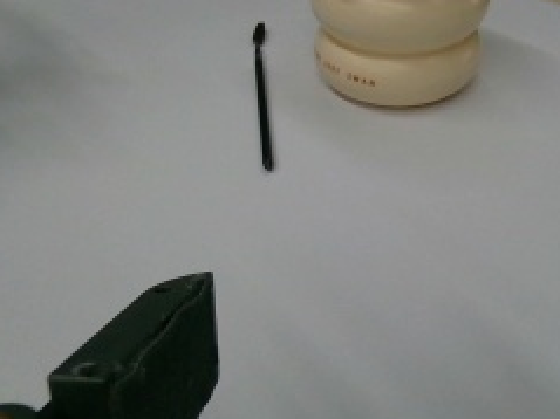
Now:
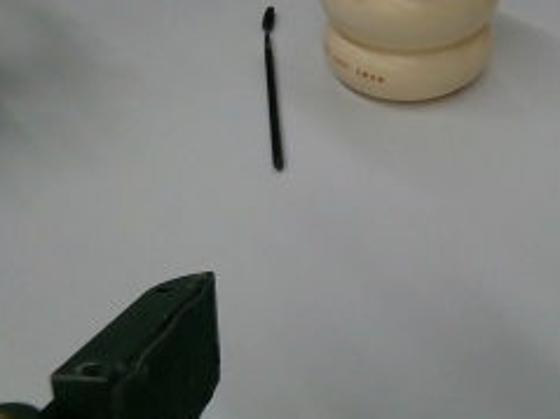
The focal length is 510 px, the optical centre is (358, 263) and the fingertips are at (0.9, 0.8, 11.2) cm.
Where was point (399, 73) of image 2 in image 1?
[390, 77]
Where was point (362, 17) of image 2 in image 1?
[353, 19]
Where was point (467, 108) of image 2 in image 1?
[458, 115]
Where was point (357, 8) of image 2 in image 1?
[348, 10]
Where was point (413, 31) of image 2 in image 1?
[404, 34]
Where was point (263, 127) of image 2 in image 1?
[252, 131]
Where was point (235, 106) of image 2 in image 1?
[225, 112]
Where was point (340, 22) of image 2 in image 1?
[332, 26]
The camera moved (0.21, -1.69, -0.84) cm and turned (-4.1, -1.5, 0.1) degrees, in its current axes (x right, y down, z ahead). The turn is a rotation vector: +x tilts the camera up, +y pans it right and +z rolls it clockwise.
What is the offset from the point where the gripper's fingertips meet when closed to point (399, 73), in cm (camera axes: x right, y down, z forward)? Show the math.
In image 1: (390, 77)
Lens distortion: small
Corrected for the turn = (390, 77) rotated by (4.1, 1.5, -0.1) degrees = (404, 34)
Shift in y = 34 - 73 = -39 px
Pixels from centre = 34 - 263 = -229 px
Depth = (focal length × move down - pixels from centre × move ahead) / shift = (510 × (-1.69) - (-229) × (-0.84)) / (-39) = (-861.9 - 192.36) / (-39) = -1054.26 / (-39) = 27.0 cm
Right of the camera = (x - centre x) × depth / focal length = (399 - 358) × 27.0 / 510 = 2.2 cm
Down from the camera = (y - centre y) × depth / focal length = (73 - 263) × 27.0 / 510 = -10.1 cm
From the fingertips = (right, down, depth) - fingertips = (2.2, -10.1, 27.0) - (0.9, 0.8, 11.2) = (1.3, -10.9, 15.8) cm
Would closing now pinch that exact spot? no
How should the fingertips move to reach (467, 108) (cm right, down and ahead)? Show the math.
In image 1: (458, 115)
Lens distortion: small
Corrected for the turn = (458, 115) rotated by (4.1, 1.5, -0.1) degrees = (474, 73)
Shift in y = 73 - 108 = -35 px
Pixels from centre = 73 - 263 = -190 px
Depth = (focal length × move down - pixels from centre × move ahead) / shift = (510 × (-1.69) - (-190) × (-0.84)) / (-35) = (-861.9 - 159.6) / (-35) = -1021.5 / (-35) = 29.2 cm
Right of the camera = (x - centre x) × depth / focal length = (467 - 358) × 29.2 / 510 = 6.2 cm
Down from the camera = (y - centre y) × depth / focal length = (108 - 263) × 29.2 / 510 = -8.9 cm
From the fingertips = (right, down, depth) - fingertips = (6.2, -8.9, 29.2) - (0.9, 0.8, 11.2) = (5.3, -9.7, 18.0) cm
Would closing now pinch that exact spot? no
